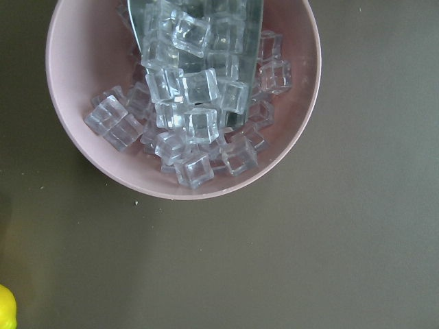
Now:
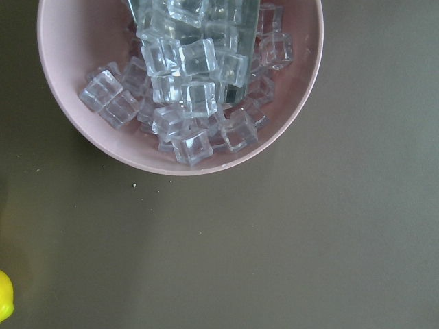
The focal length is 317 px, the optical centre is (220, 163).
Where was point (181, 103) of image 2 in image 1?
[184, 129]
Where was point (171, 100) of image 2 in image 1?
[174, 126]
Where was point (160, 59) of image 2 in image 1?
[164, 86]
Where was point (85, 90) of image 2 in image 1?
[90, 114]
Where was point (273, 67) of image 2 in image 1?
[272, 92]
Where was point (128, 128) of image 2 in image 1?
[131, 150]
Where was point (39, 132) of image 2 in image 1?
[43, 150]
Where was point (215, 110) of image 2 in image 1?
[217, 135]
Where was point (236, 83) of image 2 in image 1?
[237, 110]
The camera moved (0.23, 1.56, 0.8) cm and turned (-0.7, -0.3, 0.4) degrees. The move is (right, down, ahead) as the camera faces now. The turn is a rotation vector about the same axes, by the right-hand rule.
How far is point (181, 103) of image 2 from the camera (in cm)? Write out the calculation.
Same point in image 1: (184, 129)
Lens distortion: small
Corrected for the turn = (184, 129) rotated by (0.7, 0.3, -0.4) degrees = (185, 125)
Shift in y = 125 - 103 = 22 px
Pixels from centre = 125 - 163 = -38 px
Depth = (focal length * move down - pixels from centre * move ahead) / shift = (317 * 1.56 - (-38) * 0.8) / 22 = (494.52 - (-30.4)) / 22 = 524.92 / 22 = 23.9 cm
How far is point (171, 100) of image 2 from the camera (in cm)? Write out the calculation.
Same point in image 1: (174, 126)
Lens distortion: small
Corrected for the turn = (174, 126) rotated by (0.7, 0.3, -0.4) degrees = (175, 122)
Shift in y = 122 - 100 = 22 px
Pixels from centre = 122 - 163 = -41 px
Depth = (focal length * move down - pixels from centre * move ahead) / shift = (317 * 1.56 - (-41) * 0.8) / 22 = (494.52 - (-32.8)) / 22 = 527.32 / 22 = 24.0 cm
